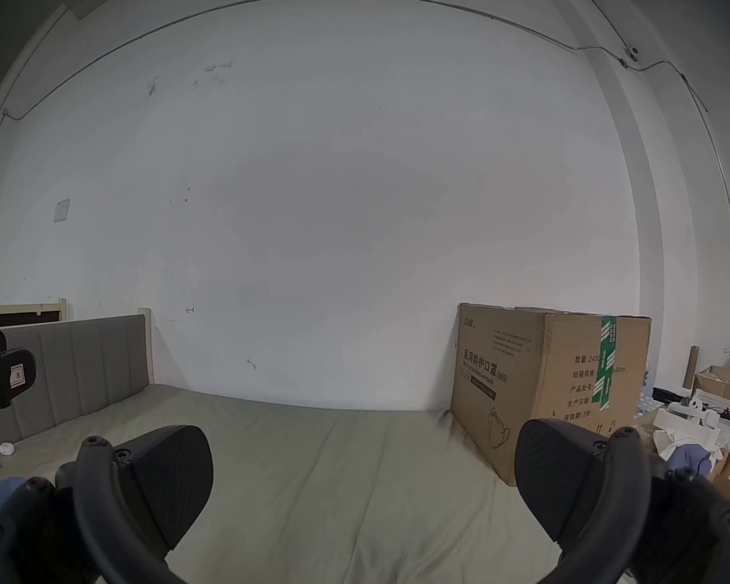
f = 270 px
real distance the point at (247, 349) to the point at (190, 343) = 319 mm.
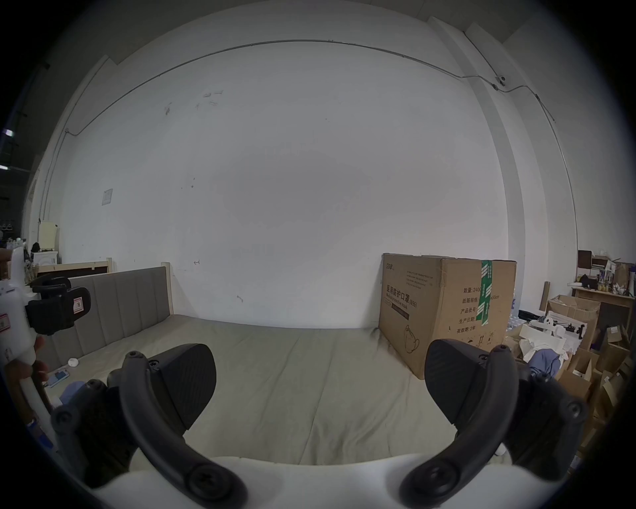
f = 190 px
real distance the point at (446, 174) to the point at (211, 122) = 1924 mm.
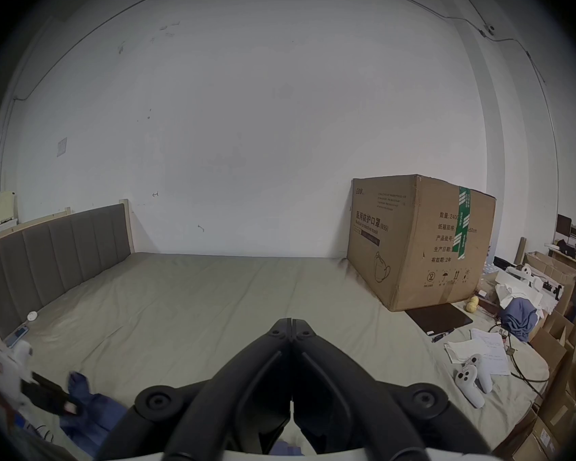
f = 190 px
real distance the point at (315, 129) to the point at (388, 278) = 892 mm.
